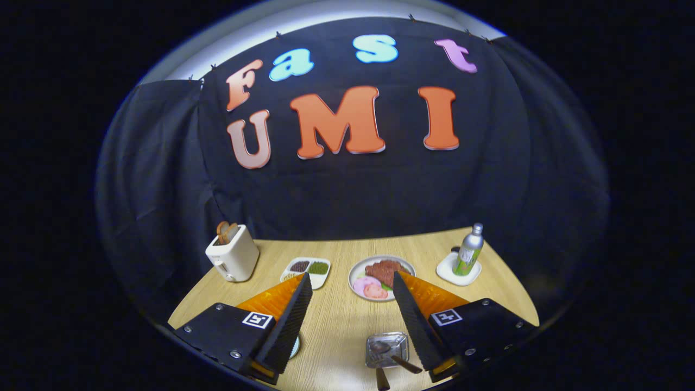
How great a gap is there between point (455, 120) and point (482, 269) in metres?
0.641

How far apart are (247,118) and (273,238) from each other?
2.691 feet

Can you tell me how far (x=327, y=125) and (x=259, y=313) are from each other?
728 mm

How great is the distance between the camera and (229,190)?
3.083ft

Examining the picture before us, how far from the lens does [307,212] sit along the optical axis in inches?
34.27

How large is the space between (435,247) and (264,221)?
0.926 metres

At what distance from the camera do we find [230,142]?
0.778 metres

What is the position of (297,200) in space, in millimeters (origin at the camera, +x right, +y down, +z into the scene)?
(-268, -14, 852)

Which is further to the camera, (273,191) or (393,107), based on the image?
(273,191)

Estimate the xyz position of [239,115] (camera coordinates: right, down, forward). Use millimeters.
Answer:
(-590, -527, 692)

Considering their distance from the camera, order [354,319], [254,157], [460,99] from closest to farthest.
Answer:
[354,319] < [460,99] < [254,157]

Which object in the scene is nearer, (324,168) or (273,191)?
(324,168)

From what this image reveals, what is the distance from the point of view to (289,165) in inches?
30.42

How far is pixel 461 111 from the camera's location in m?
0.527

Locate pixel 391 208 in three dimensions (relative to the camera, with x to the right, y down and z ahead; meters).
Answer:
(0.178, 0.032, 0.773)

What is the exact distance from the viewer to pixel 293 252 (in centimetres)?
72.4

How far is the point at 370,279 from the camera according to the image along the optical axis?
0.488 metres

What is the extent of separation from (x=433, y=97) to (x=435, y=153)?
10.66 inches

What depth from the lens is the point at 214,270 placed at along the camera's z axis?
0.583 metres

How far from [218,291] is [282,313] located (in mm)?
677

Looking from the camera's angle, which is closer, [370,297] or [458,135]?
[370,297]

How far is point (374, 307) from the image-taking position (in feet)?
1.289

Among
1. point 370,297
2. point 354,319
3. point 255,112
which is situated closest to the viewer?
point 354,319
